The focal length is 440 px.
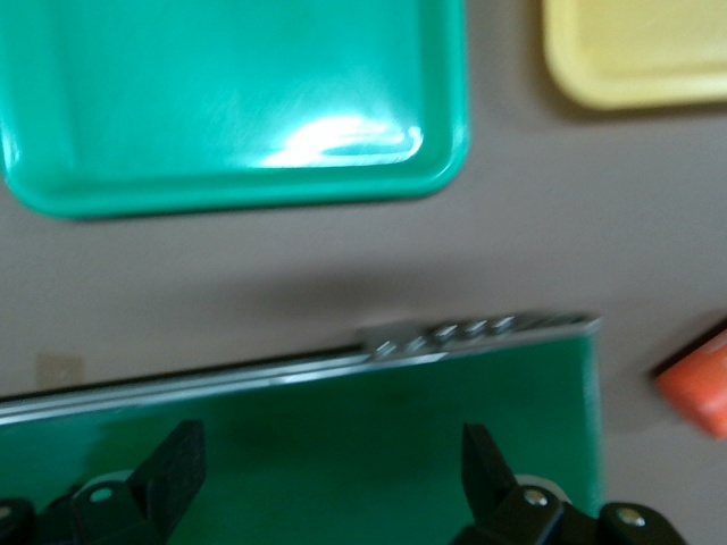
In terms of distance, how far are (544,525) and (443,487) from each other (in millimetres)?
133

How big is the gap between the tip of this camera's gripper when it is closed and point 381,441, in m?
0.057

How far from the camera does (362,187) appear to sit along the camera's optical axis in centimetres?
24.3

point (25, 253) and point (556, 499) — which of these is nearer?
point (556, 499)

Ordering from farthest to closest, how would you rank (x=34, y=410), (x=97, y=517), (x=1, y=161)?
(x=1, y=161) > (x=34, y=410) > (x=97, y=517)

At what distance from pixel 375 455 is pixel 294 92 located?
206mm

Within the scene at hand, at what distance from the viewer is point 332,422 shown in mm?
211

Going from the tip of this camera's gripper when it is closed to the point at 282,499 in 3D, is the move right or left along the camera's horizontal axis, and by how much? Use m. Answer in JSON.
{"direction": "left", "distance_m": 0.030}

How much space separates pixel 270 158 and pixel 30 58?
13.9 cm

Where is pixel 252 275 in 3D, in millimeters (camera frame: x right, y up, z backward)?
(-70, -1, -271)

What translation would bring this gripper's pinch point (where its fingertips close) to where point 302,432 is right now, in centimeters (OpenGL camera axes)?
(-2.0, -1.6, -4.7)

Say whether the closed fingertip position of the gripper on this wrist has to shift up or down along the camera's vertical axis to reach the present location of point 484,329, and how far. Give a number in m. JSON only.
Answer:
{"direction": "up", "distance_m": 0.031}

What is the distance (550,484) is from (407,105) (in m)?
0.222

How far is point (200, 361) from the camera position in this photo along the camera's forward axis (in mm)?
276

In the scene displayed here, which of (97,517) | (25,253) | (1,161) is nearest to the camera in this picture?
(97,517)

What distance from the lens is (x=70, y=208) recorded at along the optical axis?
0.239 m

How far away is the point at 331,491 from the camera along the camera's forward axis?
215mm

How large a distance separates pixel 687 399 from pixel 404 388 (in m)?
0.187

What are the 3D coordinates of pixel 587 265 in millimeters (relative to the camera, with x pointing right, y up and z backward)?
(141, 6, -279)

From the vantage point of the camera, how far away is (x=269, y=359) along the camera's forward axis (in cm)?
27.8

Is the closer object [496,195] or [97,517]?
[97,517]

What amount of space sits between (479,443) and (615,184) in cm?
21.5

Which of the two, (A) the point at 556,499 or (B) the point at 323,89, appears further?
(B) the point at 323,89

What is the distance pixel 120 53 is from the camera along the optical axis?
0.824ft

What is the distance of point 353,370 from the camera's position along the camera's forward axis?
0.685 ft

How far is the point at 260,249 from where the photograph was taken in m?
0.269

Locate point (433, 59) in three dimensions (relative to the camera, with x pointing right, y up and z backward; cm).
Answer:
(3.8, 12.2, -24.8)
